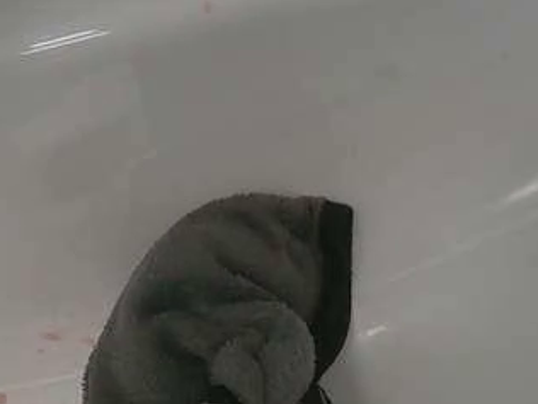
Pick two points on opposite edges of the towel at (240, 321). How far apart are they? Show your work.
True span ≈ 7.6 cm
Edges: (113, 311), (347, 330)
Apparent span = √((347 − 113)² + (330 − 311)²) = 235 px
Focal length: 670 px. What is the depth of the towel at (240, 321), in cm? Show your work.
Distance from the camera = focal length × true span ÷ apparent span = 670 × 7.6 ÷ 235 = 21.7 cm
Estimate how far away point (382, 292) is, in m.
0.230
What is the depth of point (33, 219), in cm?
20.8
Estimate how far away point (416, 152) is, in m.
0.196
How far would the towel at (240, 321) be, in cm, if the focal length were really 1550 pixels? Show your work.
Distance from the camera = focal length × true span ÷ apparent span = 1550 × 7.6 ÷ 235 = 50.1 cm
